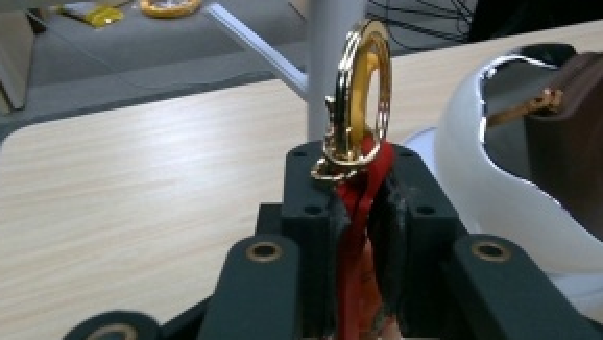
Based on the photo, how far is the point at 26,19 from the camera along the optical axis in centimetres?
179.5

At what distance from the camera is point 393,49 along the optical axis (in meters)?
1.848

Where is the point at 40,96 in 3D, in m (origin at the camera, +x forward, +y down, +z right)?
(1.562, -0.253, -0.897)

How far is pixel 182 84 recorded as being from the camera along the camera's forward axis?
1.635 meters

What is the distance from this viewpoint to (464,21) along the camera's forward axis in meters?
2.053

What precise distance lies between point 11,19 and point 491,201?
6.027ft

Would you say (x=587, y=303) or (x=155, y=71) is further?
(x=155, y=71)

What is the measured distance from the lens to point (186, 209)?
320 millimetres

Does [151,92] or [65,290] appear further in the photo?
[151,92]

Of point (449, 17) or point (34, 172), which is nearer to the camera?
point (34, 172)

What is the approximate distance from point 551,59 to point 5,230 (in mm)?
353

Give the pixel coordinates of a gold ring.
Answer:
(366,90)

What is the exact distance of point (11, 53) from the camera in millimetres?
1514

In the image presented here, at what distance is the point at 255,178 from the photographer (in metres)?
0.344

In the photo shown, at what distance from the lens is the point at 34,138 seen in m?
0.378

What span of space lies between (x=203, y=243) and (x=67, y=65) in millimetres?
1704

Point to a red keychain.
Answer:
[351,211]

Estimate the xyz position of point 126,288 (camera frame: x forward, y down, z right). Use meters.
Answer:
(0.274, 0.070, -0.104)

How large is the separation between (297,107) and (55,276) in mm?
231
